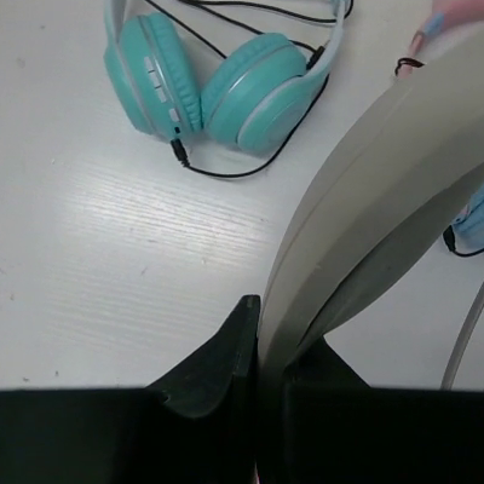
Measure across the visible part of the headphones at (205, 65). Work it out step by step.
Real span ≈ 15.5 cm
Edge pixels: (104, 55), (326, 77)
Span in pixels = sqrt((326 - 104)^2 + (77 - 55)^2) = 223 px
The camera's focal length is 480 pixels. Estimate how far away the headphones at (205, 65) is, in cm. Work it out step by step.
Distance from the camera = focal length * real span / span in pixels = 480 * 15.5 / 223 = 33.4 cm
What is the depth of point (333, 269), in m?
0.080
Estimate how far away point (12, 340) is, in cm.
38.8
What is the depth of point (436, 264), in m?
0.401
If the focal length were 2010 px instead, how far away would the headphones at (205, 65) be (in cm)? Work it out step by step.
Distance from the camera = focal length * real span / span in pixels = 2010 * 15.5 / 223 = 139.7 cm
